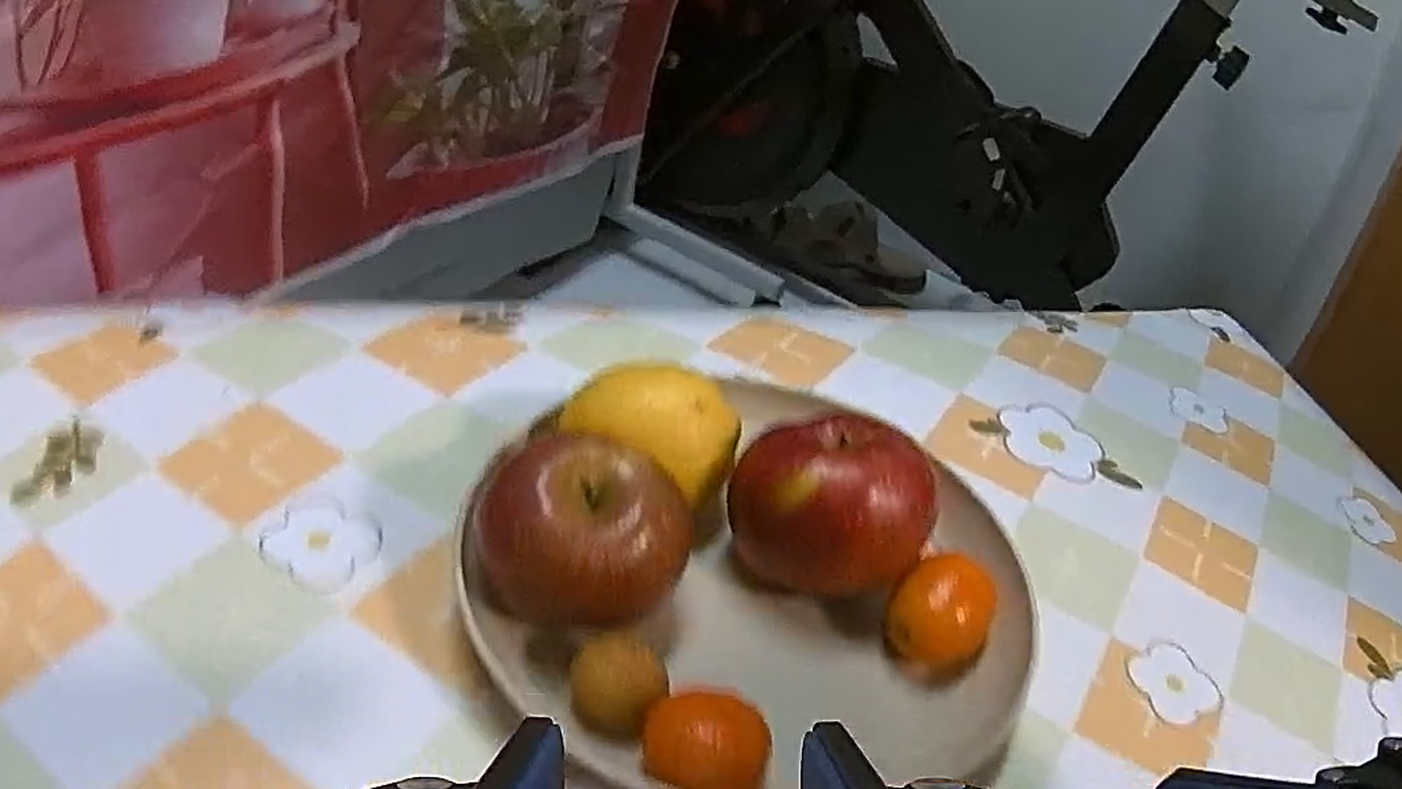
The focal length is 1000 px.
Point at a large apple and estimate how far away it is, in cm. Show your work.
Pixel: (833, 501)
Endpoints: (728, 504), (936, 504)
Span in the image = 936 - 728 = 208 px
True span ~ 6.9 cm
Depth = focal length * true span / span in the image = 1000 * 6.9 / 208 = 33.2 cm
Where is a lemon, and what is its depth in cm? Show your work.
Pixel: (679, 417)
Endpoints: (594, 378), (732, 461)
Span in the image = sqrt((732 - 594)**2 + (461 - 378)**2) = 161 px
True span ~ 5.5 cm
Depth = focal length * true span / span in the image = 1000 * 5.5 / 161 = 34.2 cm
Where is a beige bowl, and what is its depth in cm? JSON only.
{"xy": [811, 663], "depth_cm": 32.4}
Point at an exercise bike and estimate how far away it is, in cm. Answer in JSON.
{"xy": [766, 93], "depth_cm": 127.4}
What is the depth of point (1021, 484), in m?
0.420
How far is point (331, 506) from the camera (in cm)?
34.6
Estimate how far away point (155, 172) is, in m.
0.729
